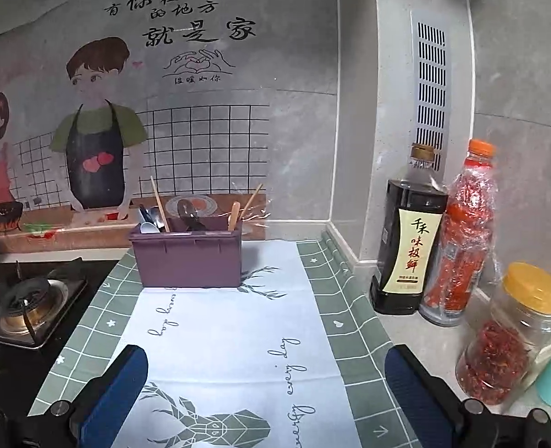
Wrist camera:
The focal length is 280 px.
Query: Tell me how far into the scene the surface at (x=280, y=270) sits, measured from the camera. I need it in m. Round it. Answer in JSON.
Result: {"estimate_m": 0.54}
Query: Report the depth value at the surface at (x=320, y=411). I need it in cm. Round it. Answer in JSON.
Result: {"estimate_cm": 25}
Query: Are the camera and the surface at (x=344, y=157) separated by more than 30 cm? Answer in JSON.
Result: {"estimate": true}
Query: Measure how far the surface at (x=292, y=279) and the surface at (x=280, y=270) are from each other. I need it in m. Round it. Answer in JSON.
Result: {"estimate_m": 0.04}
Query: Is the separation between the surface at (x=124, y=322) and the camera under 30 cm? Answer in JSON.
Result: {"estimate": false}
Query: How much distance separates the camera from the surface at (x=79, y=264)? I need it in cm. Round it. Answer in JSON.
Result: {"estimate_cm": 44}
